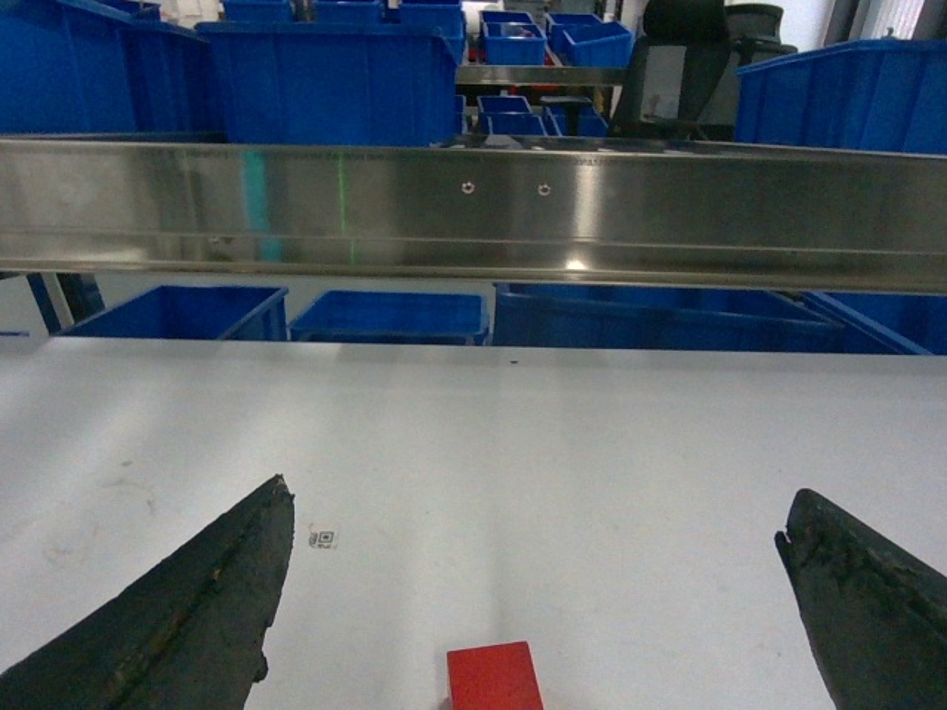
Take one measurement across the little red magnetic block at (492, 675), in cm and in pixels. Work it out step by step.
Actual span: about 3.5 cm
Opposite edges: (449, 675), (534, 675)
Apparent span = 534 - 449 = 85 px
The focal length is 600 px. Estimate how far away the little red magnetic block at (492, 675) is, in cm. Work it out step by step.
Depth = focal length * actual span / apparent span = 600 * 3.5 / 85 = 24.7 cm
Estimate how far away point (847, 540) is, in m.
0.09
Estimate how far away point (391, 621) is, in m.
0.30
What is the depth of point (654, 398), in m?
0.48
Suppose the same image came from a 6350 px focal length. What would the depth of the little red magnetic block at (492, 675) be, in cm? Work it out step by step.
Depth = focal length * actual span / apparent span = 6350 * 3.5 / 85 = 261.5 cm
